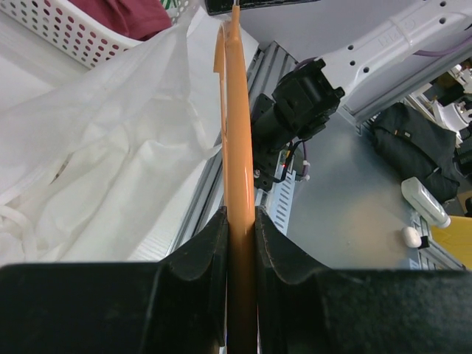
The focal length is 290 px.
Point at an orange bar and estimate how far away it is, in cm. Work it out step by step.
Pixel: (238, 150)
Endpoints: (225, 180), (252, 179)
Span in pixels = sqrt((252 - 225)^2 + (180 - 179)^2) = 27 px
True span: about 1.2 cm
Depth = focal length * true span / span in pixels = 290 * 1.2 / 27 = 12.9 cm
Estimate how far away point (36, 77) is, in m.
0.31
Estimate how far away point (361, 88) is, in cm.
71.1
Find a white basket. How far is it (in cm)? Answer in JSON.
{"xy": [54, 20], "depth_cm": 29.7}
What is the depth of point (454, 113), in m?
1.16
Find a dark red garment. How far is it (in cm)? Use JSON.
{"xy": [135, 18], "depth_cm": 35.6}
